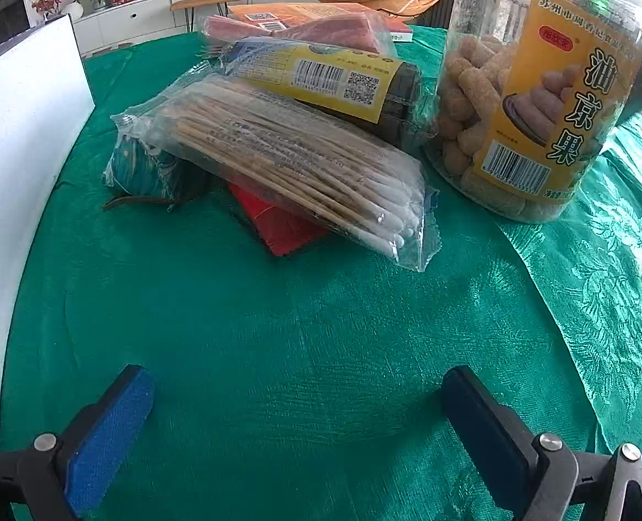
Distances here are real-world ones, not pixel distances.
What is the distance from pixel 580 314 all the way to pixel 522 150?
97 millimetres

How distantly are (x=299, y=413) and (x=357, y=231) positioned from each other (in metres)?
0.078

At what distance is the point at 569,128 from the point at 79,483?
235mm

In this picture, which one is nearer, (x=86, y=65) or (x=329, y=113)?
(x=329, y=113)

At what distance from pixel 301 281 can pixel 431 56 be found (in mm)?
378

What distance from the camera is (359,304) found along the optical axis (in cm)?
14.9

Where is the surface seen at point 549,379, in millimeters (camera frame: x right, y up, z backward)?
(111, -55, -129)

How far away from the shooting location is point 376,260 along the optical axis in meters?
0.164

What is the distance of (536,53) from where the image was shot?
4.50 inches

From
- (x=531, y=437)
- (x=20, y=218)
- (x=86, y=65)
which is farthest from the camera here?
(x=86, y=65)

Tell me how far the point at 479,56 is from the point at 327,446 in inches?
8.46

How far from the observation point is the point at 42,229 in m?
0.164

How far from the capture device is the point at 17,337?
0.120 meters

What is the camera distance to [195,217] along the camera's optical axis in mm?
175

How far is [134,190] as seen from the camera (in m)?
0.165

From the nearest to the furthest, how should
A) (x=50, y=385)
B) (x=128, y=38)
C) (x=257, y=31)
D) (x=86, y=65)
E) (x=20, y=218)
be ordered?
(x=50, y=385), (x=20, y=218), (x=257, y=31), (x=86, y=65), (x=128, y=38)

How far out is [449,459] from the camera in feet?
0.356

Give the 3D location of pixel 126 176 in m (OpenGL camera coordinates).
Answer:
(-0.104, 0.047, -0.158)

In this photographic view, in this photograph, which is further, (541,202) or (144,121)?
(541,202)

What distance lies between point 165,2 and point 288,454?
2.891m

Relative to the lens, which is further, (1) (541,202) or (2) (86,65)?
(2) (86,65)

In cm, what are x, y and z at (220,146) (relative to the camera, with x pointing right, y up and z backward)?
(-4.6, 5.3, -14.7)

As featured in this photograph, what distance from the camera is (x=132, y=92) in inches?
10.93
